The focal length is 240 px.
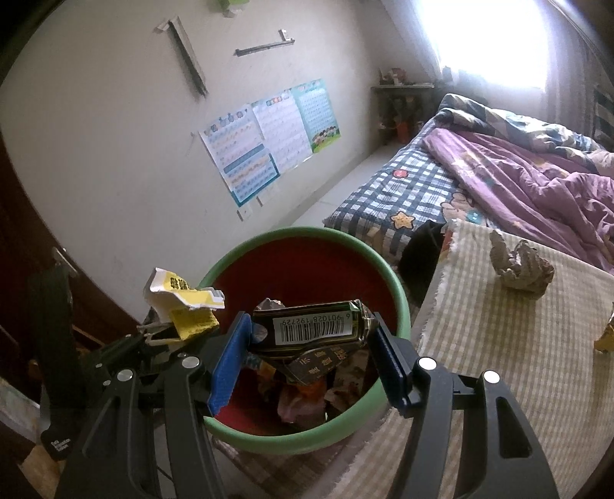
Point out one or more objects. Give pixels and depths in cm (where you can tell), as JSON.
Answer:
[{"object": "beige checked mat", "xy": [498, 364]}, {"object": "crumpled grey paper", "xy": [518, 268]}, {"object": "yellow scrap", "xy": [606, 334]}, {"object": "barcode", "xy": [314, 326], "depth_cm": 9.8}, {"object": "purple quilt", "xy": [537, 180]}]

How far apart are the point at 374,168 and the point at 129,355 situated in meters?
2.286

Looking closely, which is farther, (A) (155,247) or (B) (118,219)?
(A) (155,247)

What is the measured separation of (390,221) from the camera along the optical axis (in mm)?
799

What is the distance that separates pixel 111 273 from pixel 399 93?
3.030 meters

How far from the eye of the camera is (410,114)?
2.099 metres

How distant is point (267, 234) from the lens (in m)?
0.285

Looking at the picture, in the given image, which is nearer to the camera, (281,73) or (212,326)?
(212,326)

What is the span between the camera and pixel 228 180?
1.333 metres

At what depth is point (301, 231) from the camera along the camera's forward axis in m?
0.279

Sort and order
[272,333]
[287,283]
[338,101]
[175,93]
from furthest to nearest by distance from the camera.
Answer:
[338,101] > [175,93] > [287,283] > [272,333]

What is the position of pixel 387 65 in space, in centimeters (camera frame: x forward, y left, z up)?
(190.5, -90.9, 221.7)

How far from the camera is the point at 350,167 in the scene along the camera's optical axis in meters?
2.142

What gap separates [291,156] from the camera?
160.5 cm

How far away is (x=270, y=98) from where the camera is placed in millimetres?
1296

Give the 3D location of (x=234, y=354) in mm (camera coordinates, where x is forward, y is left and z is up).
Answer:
(84, 29, -37)

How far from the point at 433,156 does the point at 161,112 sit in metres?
1.470

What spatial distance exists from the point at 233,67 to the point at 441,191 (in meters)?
1.346
